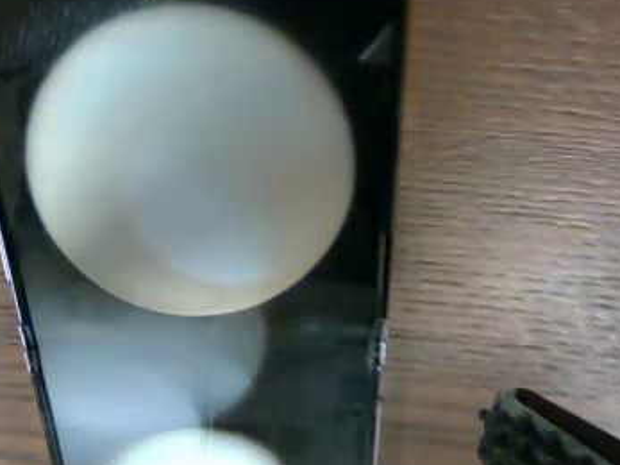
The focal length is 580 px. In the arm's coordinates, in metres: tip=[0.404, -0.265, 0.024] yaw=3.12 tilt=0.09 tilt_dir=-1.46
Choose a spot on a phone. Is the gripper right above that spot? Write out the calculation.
Phone: pixel (211, 408)
Spot straight below the gripper: (226, 340)
Gap right in the picture ≈ -0.003 m
Gap up in the picture ≈ -0.018 m
Picture right, in the arm's axes = (cos(yaw), sin(yaw)) = (cos(3.12), sin(3.12)) = (-1.000, 0.022)
Picture up, in the arm's axes = (-sin(yaw), cos(yaw)) = (-0.022, -1.000)
Move = gap right × picture right + gap up × picture up = -0.003 × (-1.000, 0.022) + (-0.018) × (-0.022, -1.000) = (0.003, 0.018) m
New position = tip + move = (0.404, -0.265) + (0.003, 0.018) = (0.407, -0.247) m
Length of the move = √(0.003² + 0.018²) = 0.018 m
Lined up (within 0.02 m)? 0.018 < 0.02, so yes
